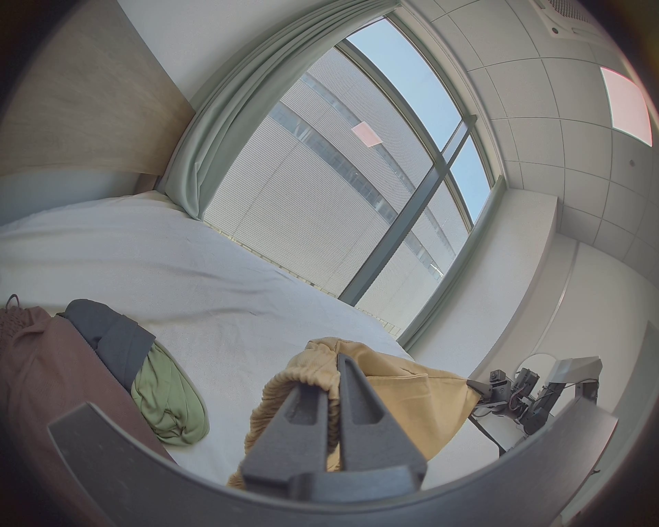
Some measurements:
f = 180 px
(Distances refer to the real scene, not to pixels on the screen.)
Prompt: I'd like to know the distance between the spot at (243, 300) and the spot at (302, 317). A rough figure will do. Say it as you would aloud.
Response: twenty-seven centimetres

Prompt: Am I right that the spot at (243, 300) is closer to the camera than the spot at (420, 129), or not? (Y/N)
Response: Y

Prompt: Tell me the distance between the spot at (352, 316) and the spot at (420, 129). A rough figure will do. Say it as you would aloud.
Response: one hundred sixty-seven centimetres

Prompt: The spot at (238, 290) — depth? A rough figure will do. Say it as you would aloud.
Response: fifty-seven centimetres

Prompt: quick q: the spot at (302, 317) under 130 centimetres from the cam? (Y/N)
Response: Y

Prompt: Report the depth value at the spot at (352, 316). A rough figure will do. Say it as you would aloud.
Response: one hundred twenty-one centimetres

Prompt: Work out how far the spot at (267, 155) is from the spot at (460, 194). A rough figure will do. Say it as you would aloud.
Response: one hundred ninety-three centimetres

Prompt: Is it the case that the spot at (460, 194) is closer to the camera than the spot at (267, 155)? (Y/N)
Response: N

